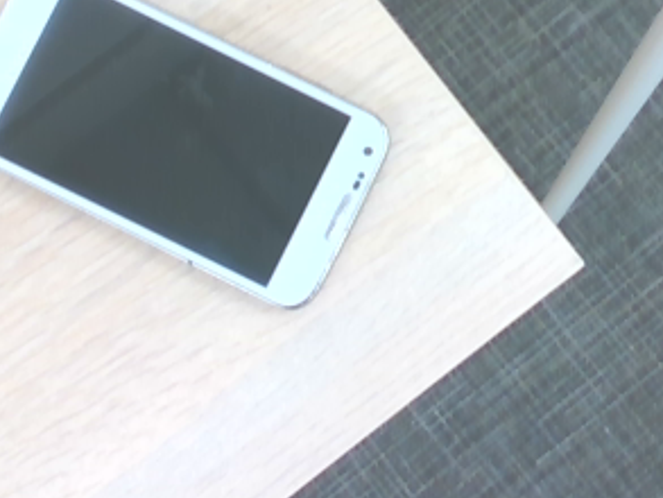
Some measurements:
**Question:** Using depth, how far is the white phone located at <175, 132> from pixel <114, 424> in inches?
**Answer:** 3.5 inches

**Question:** Of pixel <598, 442> and pixel <231, 453>, which lies nearer to the camera?
**Answer:** pixel <231, 453>

**Question:** What is the direct line distance between pixel <598, 442> and pixel <132, 195> in inches?
**Answer:** 30.1 inches

